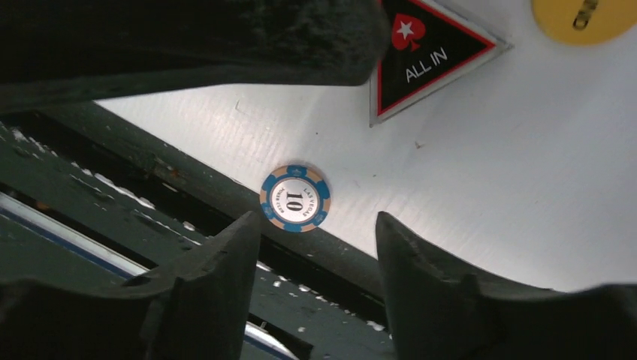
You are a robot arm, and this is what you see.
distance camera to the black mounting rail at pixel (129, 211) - 20.0 cm.
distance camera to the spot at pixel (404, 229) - 11.8 cm.
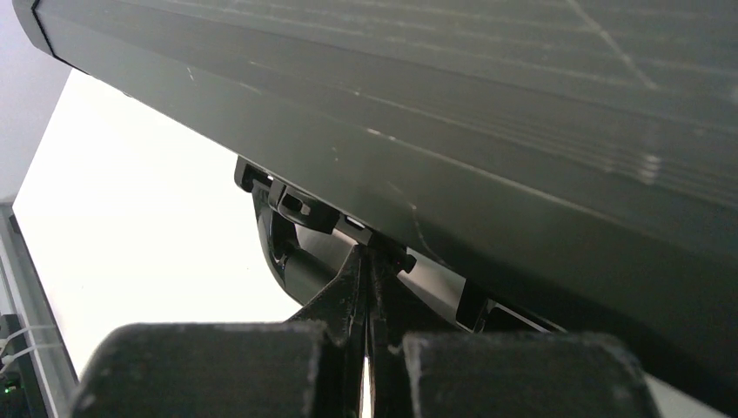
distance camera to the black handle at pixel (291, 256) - 18.5 cm.
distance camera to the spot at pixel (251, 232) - 22.6 cm.
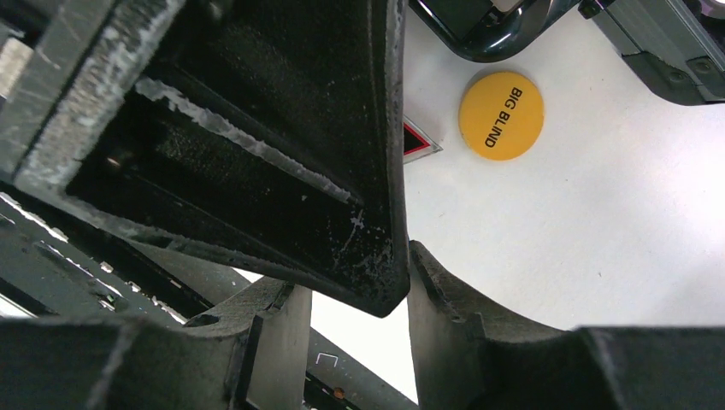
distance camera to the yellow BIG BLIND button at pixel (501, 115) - 20.1 cm.
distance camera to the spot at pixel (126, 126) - 6.1 cm.
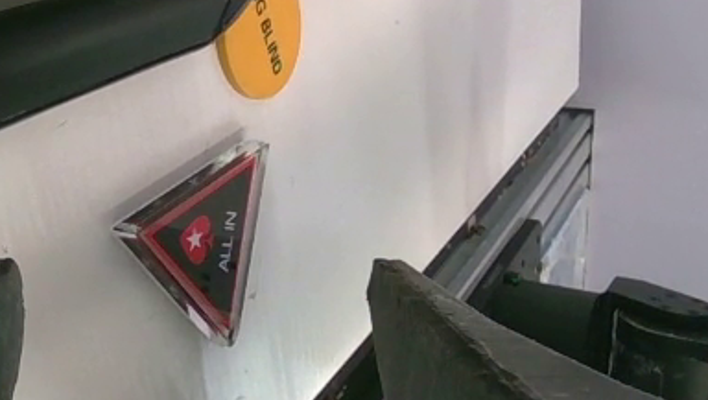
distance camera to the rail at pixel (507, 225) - 57.8 cm.
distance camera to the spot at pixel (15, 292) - 13.1 cm.
